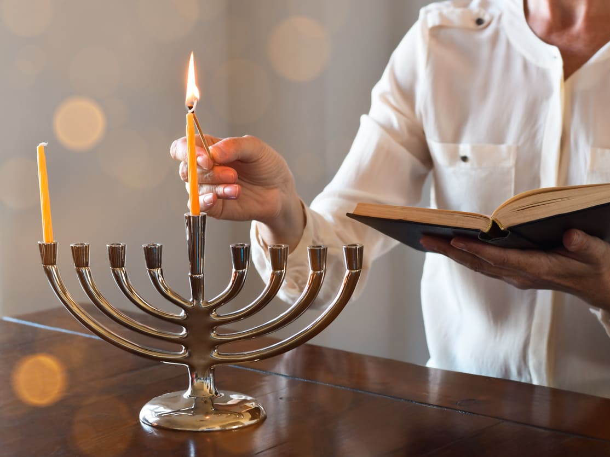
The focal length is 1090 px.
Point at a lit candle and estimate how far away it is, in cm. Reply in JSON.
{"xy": [191, 138], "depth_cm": 76.5}
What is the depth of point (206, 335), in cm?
81.7
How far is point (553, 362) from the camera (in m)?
1.180
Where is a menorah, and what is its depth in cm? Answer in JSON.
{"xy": [203, 323], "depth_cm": 81.4}
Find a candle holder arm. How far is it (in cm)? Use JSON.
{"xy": [315, 324], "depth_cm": 80.2}
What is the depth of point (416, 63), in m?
1.286
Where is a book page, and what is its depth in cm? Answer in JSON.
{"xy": [559, 202], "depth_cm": 82.8}
